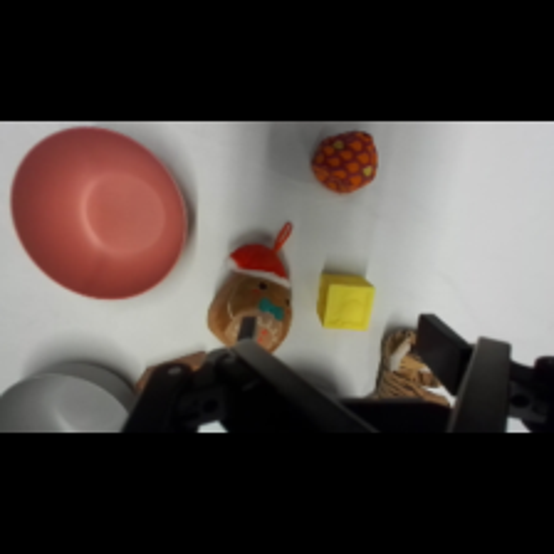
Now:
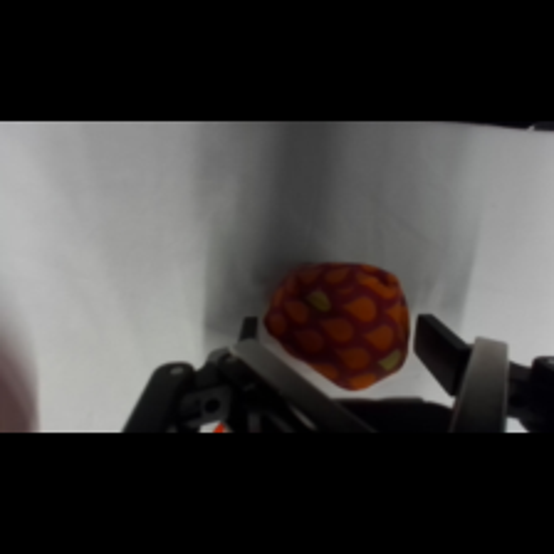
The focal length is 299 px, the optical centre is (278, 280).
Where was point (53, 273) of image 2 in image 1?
[207, 142]
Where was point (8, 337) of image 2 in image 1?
[185, 175]
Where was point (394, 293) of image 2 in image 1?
[366, 141]
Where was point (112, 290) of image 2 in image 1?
[234, 152]
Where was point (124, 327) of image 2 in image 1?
[239, 171]
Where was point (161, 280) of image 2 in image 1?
[258, 147]
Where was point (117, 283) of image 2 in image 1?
[237, 148]
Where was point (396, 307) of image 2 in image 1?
[367, 148]
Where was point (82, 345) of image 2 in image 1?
[219, 180]
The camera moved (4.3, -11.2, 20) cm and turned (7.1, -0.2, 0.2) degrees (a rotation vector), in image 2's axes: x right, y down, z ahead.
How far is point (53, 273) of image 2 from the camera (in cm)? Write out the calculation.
In image 1: (207, 142)
Lens distortion: small
Without the rotation = (207, 142) rotated by (-7.1, 0.2, -0.2) degrees = (211, 185)
Shift in x = 211 - 53 = 158 px
Pixels from centre = 211 - 278 = -67 px
Depth = (focal length · move right - pixels from centre · move ahead) / shift = (299 · 4.3 - (-67) · 20) / 158 = (1285.7 - (-1340)) / 158 = 2625.7 / 158 = 16.6 cm
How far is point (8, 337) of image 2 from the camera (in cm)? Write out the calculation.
In image 1: (185, 175)
Lens distortion: small
Without the rotation = (185, 175) rotated by (-7.1, 0.2, -0.2) degrees = (189, 215)
Shift in x = 189 - 8 = 181 px
Pixels from centre = 189 - 278 = -89 px
Depth = (focal length · move right - pixels from centre · move ahead) / shift = (299 · 4.3 - (-89) · 20) / 181 = (1285.7 - (-1780)) / 181 = 3065.7 / 181 = 16.9 cm
